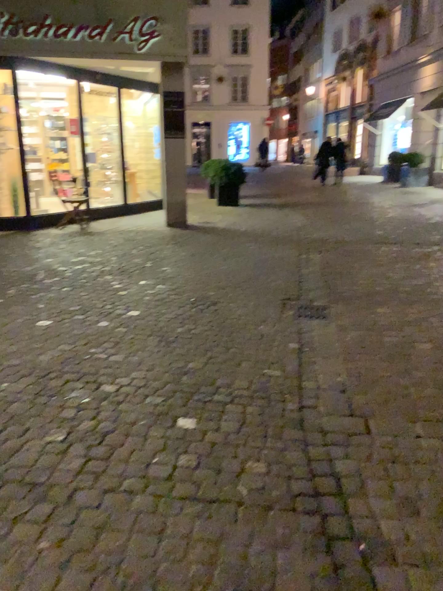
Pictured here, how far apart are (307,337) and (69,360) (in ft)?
5.45

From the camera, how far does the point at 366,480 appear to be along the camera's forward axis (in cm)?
206

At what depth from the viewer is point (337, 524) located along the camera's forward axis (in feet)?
5.98

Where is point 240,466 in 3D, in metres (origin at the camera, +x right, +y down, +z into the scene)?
(0.08, 0.77, 2.13)

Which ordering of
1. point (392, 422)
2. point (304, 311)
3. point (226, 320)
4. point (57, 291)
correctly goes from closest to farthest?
point (392, 422) < point (226, 320) < point (304, 311) < point (57, 291)

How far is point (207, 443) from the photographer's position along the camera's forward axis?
229 centimetres

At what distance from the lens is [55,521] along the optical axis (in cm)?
177

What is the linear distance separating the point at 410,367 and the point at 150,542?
2.03 metres

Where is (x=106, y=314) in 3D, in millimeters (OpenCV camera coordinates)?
(-908, 198, 3908)

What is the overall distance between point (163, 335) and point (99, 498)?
1.72 meters

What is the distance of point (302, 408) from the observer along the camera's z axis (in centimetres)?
262

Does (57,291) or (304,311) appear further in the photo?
(57,291)

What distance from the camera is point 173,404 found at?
2619 mm

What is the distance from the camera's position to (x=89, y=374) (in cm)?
290

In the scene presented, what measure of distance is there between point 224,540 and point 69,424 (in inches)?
39.8

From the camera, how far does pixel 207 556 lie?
5.44 ft

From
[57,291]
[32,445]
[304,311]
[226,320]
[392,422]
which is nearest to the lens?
[32,445]

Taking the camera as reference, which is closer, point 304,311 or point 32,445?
point 32,445

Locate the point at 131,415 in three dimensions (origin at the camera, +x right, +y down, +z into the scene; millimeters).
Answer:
(-449, 638, 2486)

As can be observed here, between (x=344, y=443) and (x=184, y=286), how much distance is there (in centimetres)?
269

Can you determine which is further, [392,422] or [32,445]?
[392,422]

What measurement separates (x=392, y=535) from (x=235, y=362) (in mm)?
1538

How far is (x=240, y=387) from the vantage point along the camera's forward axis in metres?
2.83
